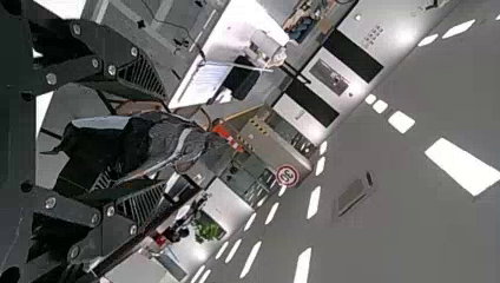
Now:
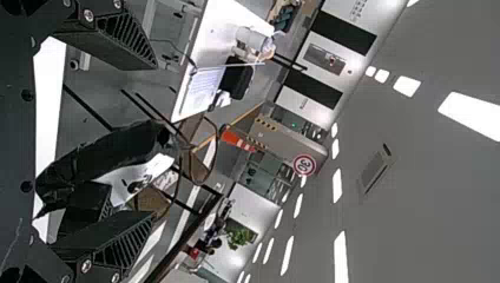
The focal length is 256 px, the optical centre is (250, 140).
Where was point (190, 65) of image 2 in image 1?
[200, 56]
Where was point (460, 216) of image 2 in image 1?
[423, 258]
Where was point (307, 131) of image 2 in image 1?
[296, 142]
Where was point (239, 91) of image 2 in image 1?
[242, 91]
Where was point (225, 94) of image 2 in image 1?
[227, 92]
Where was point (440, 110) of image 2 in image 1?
[426, 152]
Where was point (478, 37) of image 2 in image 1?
[476, 91]
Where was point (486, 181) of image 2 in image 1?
[454, 229]
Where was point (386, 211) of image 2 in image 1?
[355, 238]
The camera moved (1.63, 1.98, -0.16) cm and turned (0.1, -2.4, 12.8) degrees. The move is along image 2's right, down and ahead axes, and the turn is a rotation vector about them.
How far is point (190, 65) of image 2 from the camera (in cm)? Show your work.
In image 1: (200, 56)
Lens distortion: small
With the camera's turn undone = (200, 56) rotated by (-0.1, 2.4, -12.8) degrees = (194, 69)
Shift in x = 194 − 190 = 4 px, too small to triangulate
Estimated depth ≈ 106.9 cm
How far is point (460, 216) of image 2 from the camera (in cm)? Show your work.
In image 1: (423, 258)
Lens distortion: small
With the camera's turn undone = (423, 258) rotated by (-0.1, 2.4, -12.8) degrees = (462, 218)
Shift in x = 462 − 460 = 2 px, too small to triangulate
Estimated depth ≈ 204.3 cm
